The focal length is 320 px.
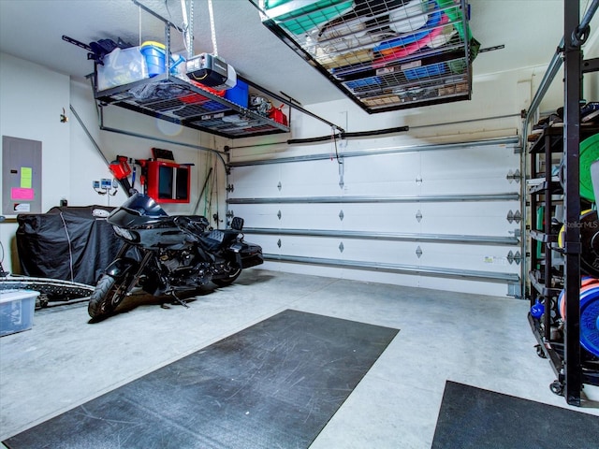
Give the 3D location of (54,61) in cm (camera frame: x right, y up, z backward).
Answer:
(-304, 203, -397)

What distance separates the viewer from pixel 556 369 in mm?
2064

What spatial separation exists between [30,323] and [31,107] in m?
2.72

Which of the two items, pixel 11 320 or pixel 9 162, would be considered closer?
pixel 11 320

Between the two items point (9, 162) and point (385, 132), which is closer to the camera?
point (9, 162)

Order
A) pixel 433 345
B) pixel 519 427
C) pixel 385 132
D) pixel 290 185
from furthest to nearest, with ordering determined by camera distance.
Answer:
pixel 290 185 > pixel 385 132 > pixel 433 345 > pixel 519 427

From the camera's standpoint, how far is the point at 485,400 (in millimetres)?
1873

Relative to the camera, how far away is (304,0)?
211cm

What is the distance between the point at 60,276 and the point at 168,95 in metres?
2.52

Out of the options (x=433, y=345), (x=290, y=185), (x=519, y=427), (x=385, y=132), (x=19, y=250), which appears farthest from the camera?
(x=290, y=185)

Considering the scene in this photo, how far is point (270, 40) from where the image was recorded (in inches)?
141

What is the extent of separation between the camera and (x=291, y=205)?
590 cm

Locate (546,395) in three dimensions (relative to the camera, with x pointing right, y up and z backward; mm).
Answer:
(1487, -1030, -1931)

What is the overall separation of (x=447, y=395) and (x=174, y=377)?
1725mm

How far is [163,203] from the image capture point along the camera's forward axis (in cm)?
562

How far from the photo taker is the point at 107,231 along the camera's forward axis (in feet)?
14.0

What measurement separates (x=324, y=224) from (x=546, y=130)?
3565mm

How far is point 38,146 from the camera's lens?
4.05 meters

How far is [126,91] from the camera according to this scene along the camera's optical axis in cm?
347

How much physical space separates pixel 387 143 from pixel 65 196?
4696mm

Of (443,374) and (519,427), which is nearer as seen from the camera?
(519,427)

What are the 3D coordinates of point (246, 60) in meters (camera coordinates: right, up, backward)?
(-0.68, 2.10, -4.10)

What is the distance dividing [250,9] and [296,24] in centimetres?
91
